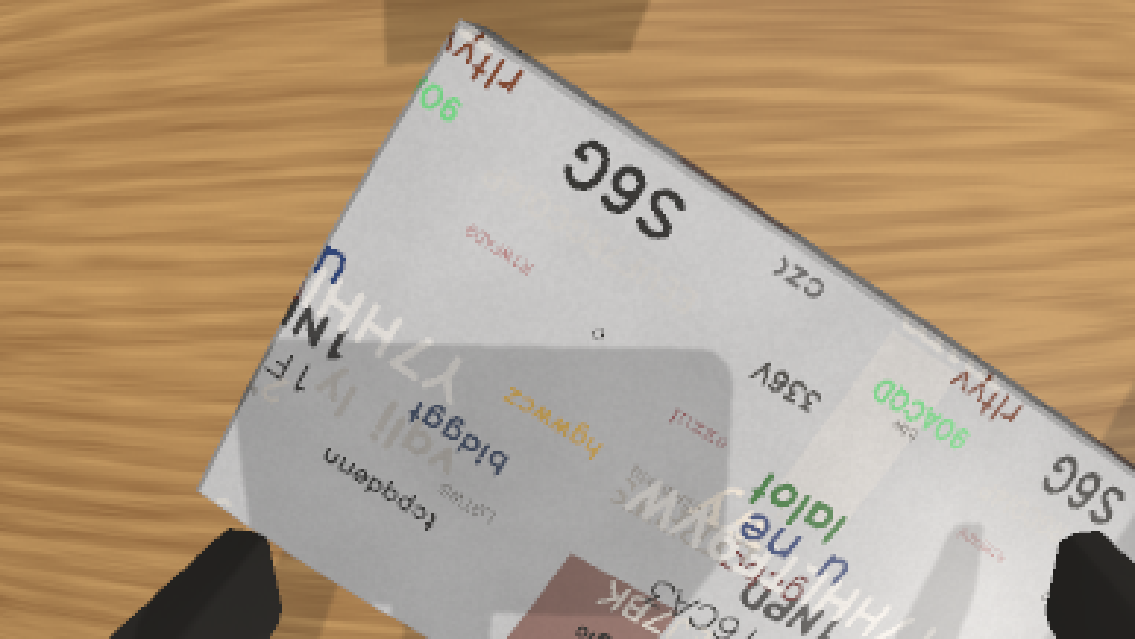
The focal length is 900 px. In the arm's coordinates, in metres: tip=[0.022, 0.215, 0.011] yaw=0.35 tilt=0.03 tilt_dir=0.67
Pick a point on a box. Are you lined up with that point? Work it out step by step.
Box: at (664, 455)
Spot straight below the gripper: (658, 504)
Gap right in the picture ≈ 0.001 m
Gap up in the picture ≈ 0.008 m
Picture right, in the arm's axes = (cos(yaw), sin(yaw)) = (cos(0.35), sin(0.35)) = (0.939, 0.343)
Picture up, in the arm's axes = (-sin(yaw), cos(yaw)) = (-0.343, 0.939)
Move = gap right × picture right + gap up × picture up = 0.001 × (0.939, 0.343) + 0.008 × (-0.343, 0.939) = (-0.002, 0.008) m
Goal = tip + move = (0.022, 0.215) + (-0.002, 0.008) = (0.020, 0.223) m
Distance to move = √((-0.002)² + 0.008²) = 0.008 m
Lined up (within 0.02 m)? 0.008 < 0.02, so yes
